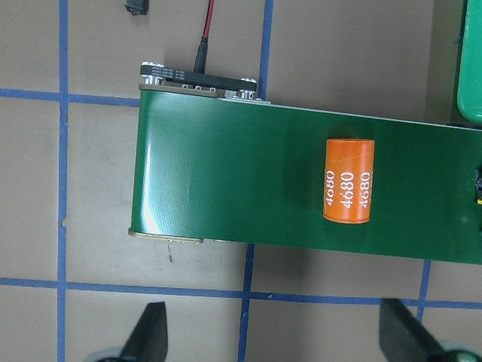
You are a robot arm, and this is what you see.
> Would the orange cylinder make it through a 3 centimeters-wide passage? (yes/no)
no
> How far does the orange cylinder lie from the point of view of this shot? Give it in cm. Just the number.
32.2
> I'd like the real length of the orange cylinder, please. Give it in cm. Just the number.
7.7
